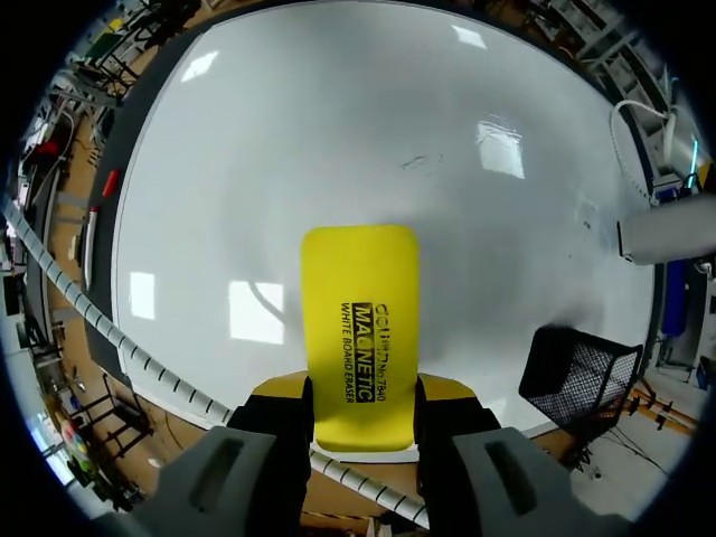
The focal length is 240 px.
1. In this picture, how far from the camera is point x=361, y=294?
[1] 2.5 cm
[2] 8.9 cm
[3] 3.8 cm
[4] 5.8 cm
[2] 8.9 cm
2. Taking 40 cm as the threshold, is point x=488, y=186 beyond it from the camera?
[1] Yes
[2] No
[2] No
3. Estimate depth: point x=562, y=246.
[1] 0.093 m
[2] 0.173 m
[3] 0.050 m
[2] 0.173 m
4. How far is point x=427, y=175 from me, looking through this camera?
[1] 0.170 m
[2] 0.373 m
[1] 0.170 m
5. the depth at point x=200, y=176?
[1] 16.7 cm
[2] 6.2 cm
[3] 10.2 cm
[1] 16.7 cm
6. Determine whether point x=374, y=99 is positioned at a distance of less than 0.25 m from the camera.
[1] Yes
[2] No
[1] Yes
